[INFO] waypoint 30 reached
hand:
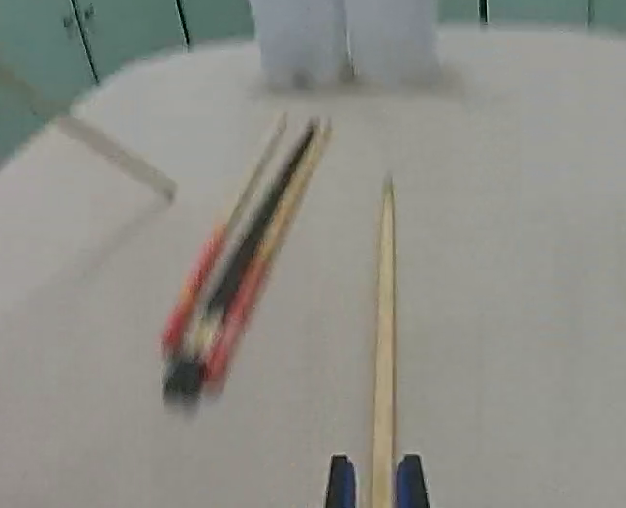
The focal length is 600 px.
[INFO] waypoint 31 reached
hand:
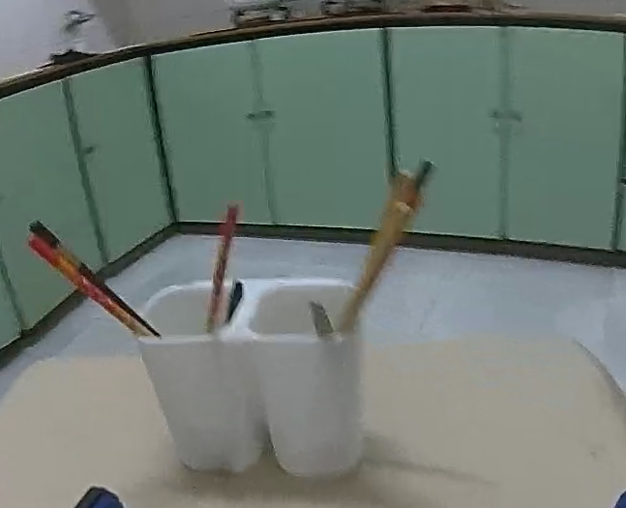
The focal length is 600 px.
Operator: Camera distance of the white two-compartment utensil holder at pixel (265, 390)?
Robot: 383 millimetres
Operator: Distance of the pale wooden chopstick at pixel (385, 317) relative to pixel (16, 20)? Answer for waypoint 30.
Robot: 1643 millimetres
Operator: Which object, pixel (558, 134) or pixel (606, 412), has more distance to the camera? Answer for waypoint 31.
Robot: pixel (558, 134)
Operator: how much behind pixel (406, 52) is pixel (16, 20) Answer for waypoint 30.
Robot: 995 millimetres
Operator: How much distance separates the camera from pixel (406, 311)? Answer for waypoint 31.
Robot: 1628 millimetres
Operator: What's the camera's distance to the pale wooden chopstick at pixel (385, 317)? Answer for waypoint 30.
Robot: 229 millimetres
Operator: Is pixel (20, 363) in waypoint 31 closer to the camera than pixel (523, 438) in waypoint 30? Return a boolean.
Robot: false
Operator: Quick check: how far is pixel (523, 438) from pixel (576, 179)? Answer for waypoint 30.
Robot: 175 millimetres
